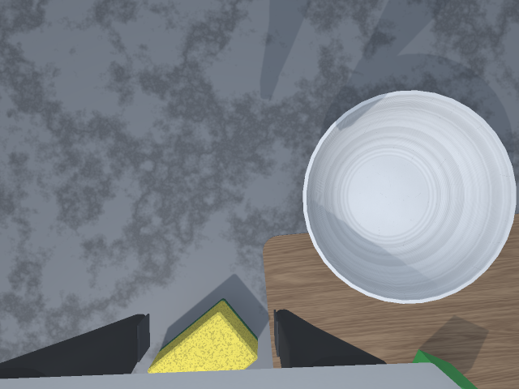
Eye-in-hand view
Q: what correction lines the end effector up with the sponge at (209, 344)? horizontal and vertical
[millimetres] Leave out the unit. Positive means right and up.
A: -18, -68
Q: Relative to my fingertips, how far to the side is the bowl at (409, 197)? [millimetres] Leave out the unit. Positive means right.
A: 175
Q: How far is the bowl in front of your fingers, counting only the direction they point? [millimetres] Leave out the unit.
A: 157
Q: How far must the arm move sideways so the gripper is aligned with the spot at pixel (513, 269)? [millimetres] Leave out the unit. Count right as positive.
A: 282
Q: What left-right and up-down translation of the end effector aligns it with the spot at pixel (59, 137), leaving depth alone? [millimetres] Leave out the unit. Positive means right and up.
A: -171, 123
